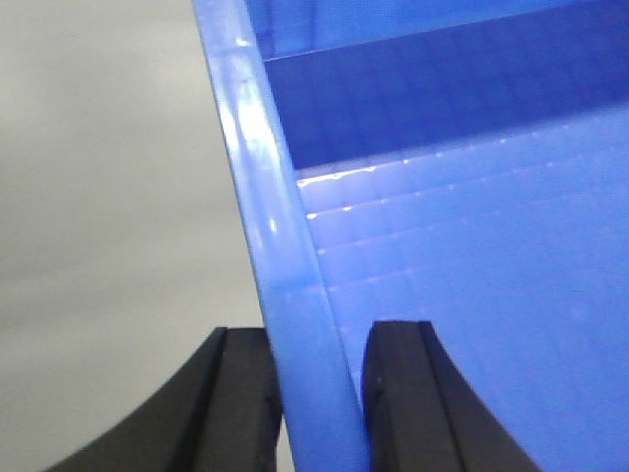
distant one of the spot at pixel (x=540, y=123), the blue bin at (x=490, y=327):
the spot at pixel (x=540, y=123)
nearer item, the spot at pixel (x=422, y=29) vs the spot at pixel (x=447, y=384):
the spot at pixel (x=447, y=384)
sensor-to-spot at pixel (x=433, y=70) distance:
355 millimetres
the spot at pixel (x=479, y=304) camera distance:
280 millimetres
